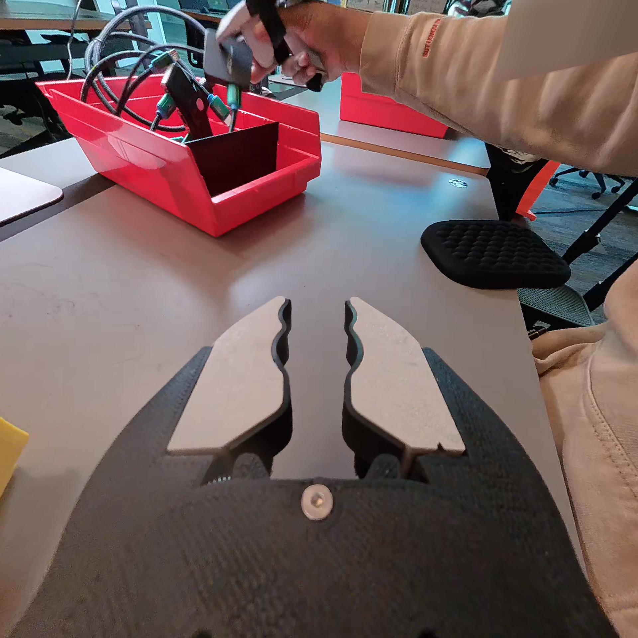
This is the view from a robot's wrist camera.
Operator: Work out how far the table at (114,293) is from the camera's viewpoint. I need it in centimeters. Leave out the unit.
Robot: 25.9
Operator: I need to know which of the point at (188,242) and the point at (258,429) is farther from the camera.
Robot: point at (188,242)
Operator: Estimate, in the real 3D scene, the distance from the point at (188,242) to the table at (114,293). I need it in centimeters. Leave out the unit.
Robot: 10.1
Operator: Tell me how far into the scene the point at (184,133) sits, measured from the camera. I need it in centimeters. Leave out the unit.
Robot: 50.2
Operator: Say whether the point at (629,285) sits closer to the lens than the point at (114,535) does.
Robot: no
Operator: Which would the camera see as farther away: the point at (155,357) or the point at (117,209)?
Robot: point at (117,209)
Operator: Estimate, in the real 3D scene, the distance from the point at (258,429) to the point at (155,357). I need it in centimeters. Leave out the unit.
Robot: 19.3
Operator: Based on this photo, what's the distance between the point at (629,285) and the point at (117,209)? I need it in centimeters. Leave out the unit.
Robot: 55.0
